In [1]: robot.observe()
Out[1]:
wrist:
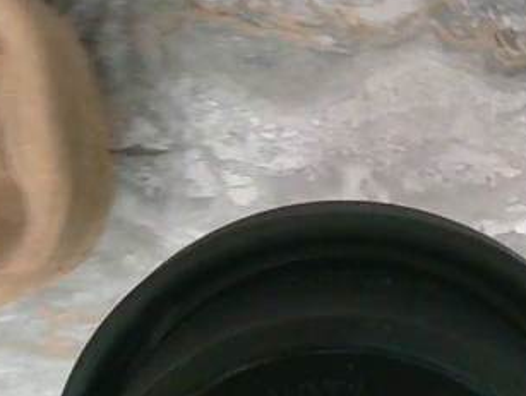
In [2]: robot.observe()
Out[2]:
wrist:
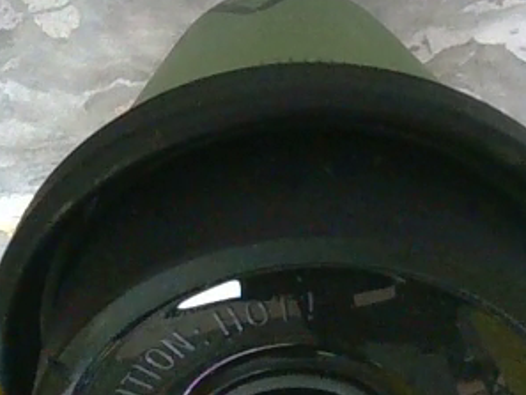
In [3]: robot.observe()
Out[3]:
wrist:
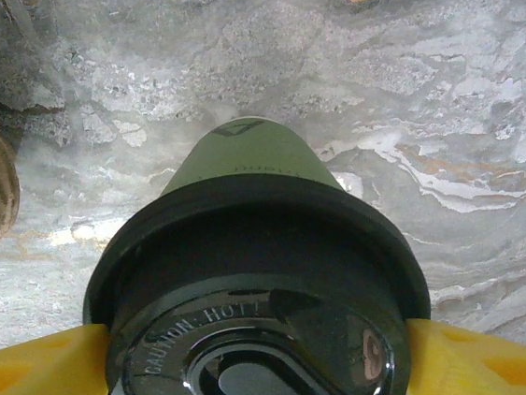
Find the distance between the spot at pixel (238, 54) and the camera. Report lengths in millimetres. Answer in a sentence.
The camera is separated from the spot at pixel (238, 54) by 166mm.
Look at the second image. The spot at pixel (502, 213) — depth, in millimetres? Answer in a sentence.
The estimated depth of the spot at pixel (502, 213) from the camera is 80mm.
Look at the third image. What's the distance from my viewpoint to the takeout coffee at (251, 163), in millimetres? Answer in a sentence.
Measured from the camera, the takeout coffee at (251, 163) is 95mm away.
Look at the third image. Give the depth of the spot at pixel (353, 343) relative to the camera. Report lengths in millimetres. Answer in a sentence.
The estimated depth of the spot at pixel (353, 343) from the camera is 76mm.
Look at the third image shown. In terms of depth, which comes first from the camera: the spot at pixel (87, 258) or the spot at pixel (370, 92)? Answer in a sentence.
Depth-wise, of the spot at pixel (87, 258) and the spot at pixel (370, 92), the nearer is the spot at pixel (370, 92).
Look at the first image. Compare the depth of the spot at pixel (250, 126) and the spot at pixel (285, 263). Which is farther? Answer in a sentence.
Between the spot at pixel (250, 126) and the spot at pixel (285, 263), the one lying at greater depth is the spot at pixel (250, 126).
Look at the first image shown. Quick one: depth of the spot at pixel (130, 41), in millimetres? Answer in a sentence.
The camera is separated from the spot at pixel (130, 41) by 282mm.
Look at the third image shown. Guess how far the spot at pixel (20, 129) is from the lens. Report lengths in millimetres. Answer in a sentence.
The range from the camera to the spot at pixel (20, 129) is 176mm.
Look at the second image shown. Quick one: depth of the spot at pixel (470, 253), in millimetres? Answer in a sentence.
Judging by eye, the spot at pixel (470, 253) is 72mm from the camera.
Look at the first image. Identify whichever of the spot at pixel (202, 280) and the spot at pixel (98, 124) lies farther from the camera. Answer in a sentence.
Of the two, the spot at pixel (202, 280) and the spot at pixel (98, 124), the farther is the spot at pixel (98, 124).
